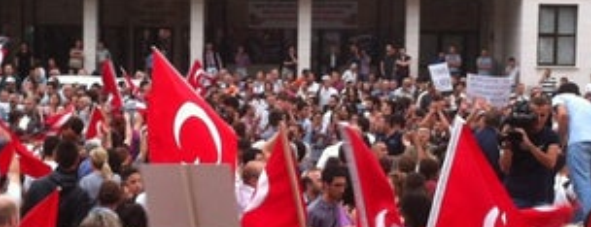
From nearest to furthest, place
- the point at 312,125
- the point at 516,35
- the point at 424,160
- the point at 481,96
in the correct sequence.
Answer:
1. the point at 424,160
2. the point at 481,96
3. the point at 312,125
4. the point at 516,35

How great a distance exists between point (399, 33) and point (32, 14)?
11.1 m

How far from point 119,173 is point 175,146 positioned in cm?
325

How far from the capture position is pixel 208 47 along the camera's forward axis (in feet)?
143

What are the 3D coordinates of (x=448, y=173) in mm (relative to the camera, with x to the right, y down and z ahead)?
(562, 222, 6011)

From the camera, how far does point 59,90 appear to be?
25963mm

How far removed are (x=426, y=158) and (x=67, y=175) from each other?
2.87m

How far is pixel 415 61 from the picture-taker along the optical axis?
155ft

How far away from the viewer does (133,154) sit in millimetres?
16723

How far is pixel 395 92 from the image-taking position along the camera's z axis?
99.4 feet

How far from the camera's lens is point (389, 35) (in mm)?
49305

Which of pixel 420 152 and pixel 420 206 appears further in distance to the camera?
pixel 420 152

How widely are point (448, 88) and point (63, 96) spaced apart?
586cm

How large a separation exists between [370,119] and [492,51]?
98.1 ft

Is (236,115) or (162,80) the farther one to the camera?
(236,115)

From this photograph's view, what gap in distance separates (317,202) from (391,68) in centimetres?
3441

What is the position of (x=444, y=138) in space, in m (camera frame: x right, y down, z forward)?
(1.64, 0.28, 18.00)

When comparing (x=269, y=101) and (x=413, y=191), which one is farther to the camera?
(x=269, y=101)

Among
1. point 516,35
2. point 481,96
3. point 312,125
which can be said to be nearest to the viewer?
point 481,96

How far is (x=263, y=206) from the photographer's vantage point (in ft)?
27.0

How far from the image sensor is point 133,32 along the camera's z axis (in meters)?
48.9

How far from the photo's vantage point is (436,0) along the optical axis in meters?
49.1

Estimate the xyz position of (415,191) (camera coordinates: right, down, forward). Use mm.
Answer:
(698, 454, 9518)
